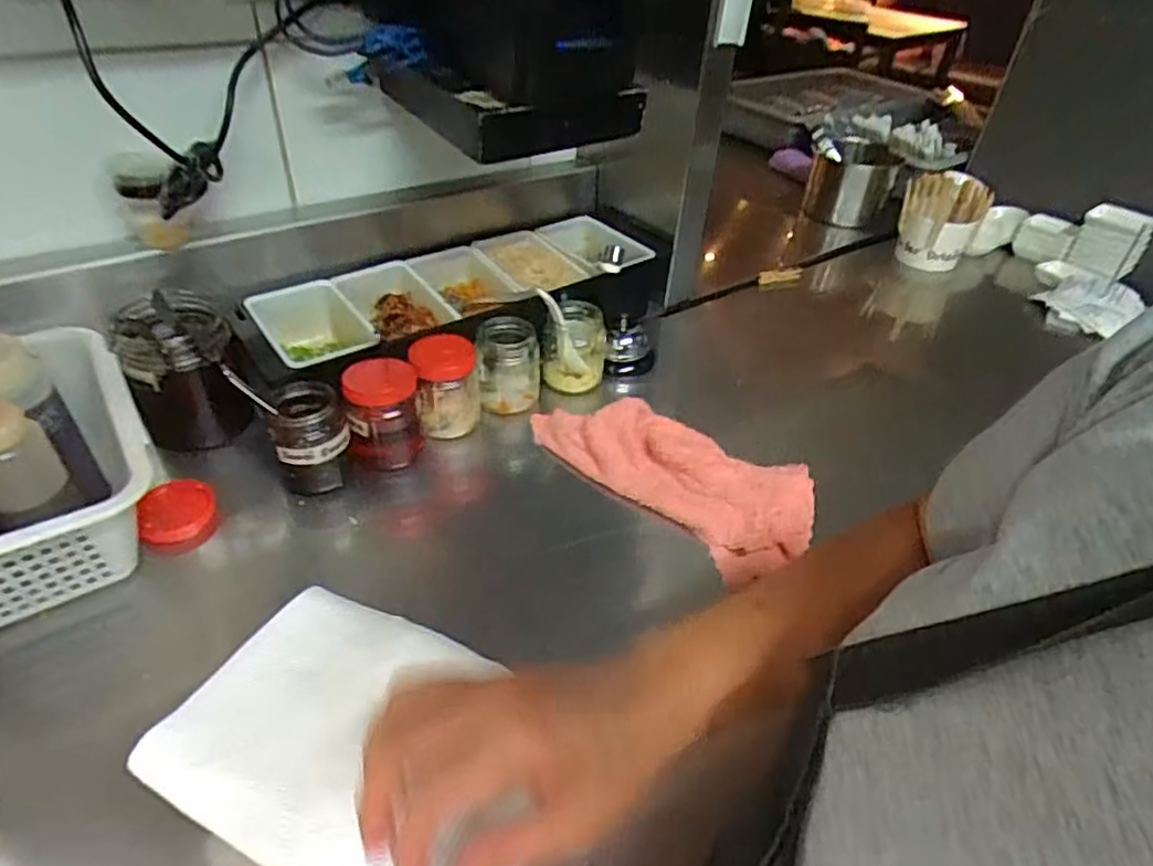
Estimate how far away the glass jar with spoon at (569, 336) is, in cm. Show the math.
Opposite edges: (571, 299), (575, 395)
Real span across the view: about 10.4 cm
Apparent span = sqrt((575 - 571)^2 + (395 - 299)^2) = 96 px
Focal length: about 680 px
Depth = focal length * real span / apparent span = 680 * 10.4 / 96 = 73.7 cm
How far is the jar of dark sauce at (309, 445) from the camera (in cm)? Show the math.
Opposite edges: (309, 380), (309, 496)
Real span across the view: about 10.4 cm
Apparent span = 496 - 380 = 116 px
Depth = focal length * real span / apparent span = 680 * 10.4 / 116 = 61.0 cm
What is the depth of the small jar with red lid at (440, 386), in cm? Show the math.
Opposite edges: (437, 333), (457, 439)
Real span across the view: about 10.7 cm
Apparent span = sqrt((457 - 437)^2 + (439 - 333)^2) = 108 px
Depth = focal length * real span / apparent span = 680 * 10.7 / 108 = 67.4 cm
